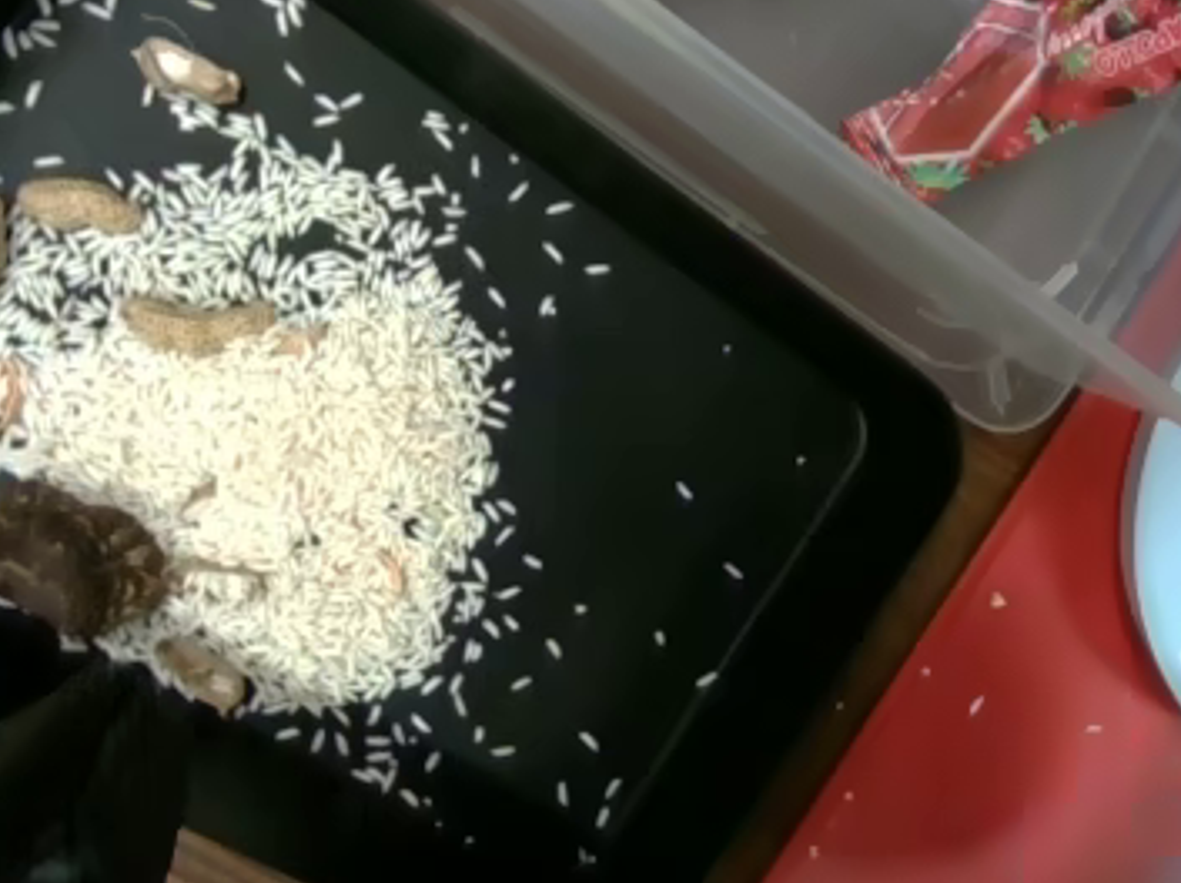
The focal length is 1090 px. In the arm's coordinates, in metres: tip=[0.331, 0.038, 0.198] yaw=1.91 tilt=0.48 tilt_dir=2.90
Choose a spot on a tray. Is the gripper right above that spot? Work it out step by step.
Tray: at (707, 389)
Going straight down, the gripper lands at: (489, 417)
Error right in the picture ~ 0.062 m
Error up in the picture ~ 0.007 m
Picture right, in the arm's axes = (cos(yaw), sin(yaw)) = (cos(1.91), sin(1.91)) = (-0.333, 0.943)
Picture up, in the arm's axes = (-sin(yaw), cos(yaw)) = (-0.943, -0.333)
Move = error right * picture right + error up * picture up = 0.062 * (-0.333, 0.943) + 0.007 * (-0.943, -0.333) = (-0.027, 0.056) m
Goal = tip + move = (0.331, 0.038) + (-0.027, 0.056) = (0.304, 0.094) m
Distance to move = sqrt((-0.027)**2 + 0.056**2) = 0.062 m
Lined up (within 0.02 m)? 0.062 >= 0.02, so no
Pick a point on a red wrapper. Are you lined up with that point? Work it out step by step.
Red wrapper: at (1109, 21)
Going straight down, the gripper lands at: (489, 417)
Error right in the picture ~ 0.178 m
Error up in the picture ~ 0.116 m
Picture right, in the arm's axes = (cos(yaw), sin(yaw)) = (cos(1.91), sin(1.91)) = (-0.333, 0.943)
Picture up, in the arm's axes = (-sin(yaw), cos(yaw)) = (-0.943, -0.333)
Move = error right * picture right + error up * picture up = 0.178 * (-0.333, 0.943) + 0.116 * (-0.943, -0.333) = (-0.169, 0.129) m
Goal = tip + move = (0.331, 0.038) + (-0.169, 0.129) = (0.162, 0.167) m
Distance to move = sqrt((-0.169)**2 + 0.129**2) = 0.213 m
Lined up (within 0.02 m)? 0.213 >= 0.02, so no
